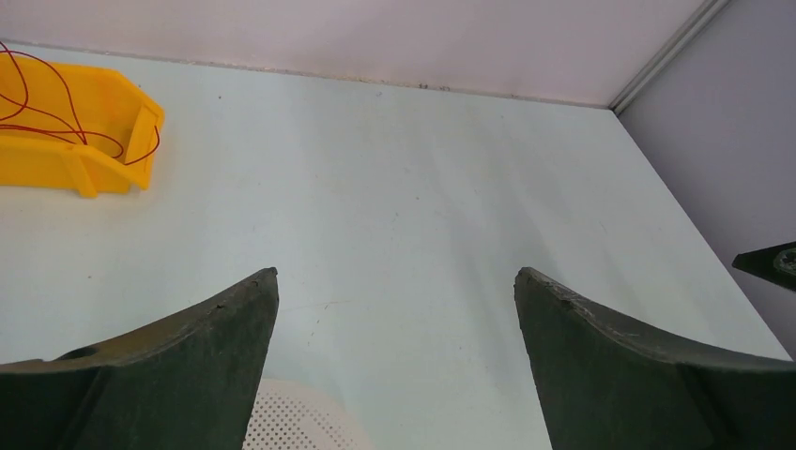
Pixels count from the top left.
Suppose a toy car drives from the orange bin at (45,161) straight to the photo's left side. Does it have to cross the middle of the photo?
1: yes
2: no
2: no
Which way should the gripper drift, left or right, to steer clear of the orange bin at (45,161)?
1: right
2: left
1: right
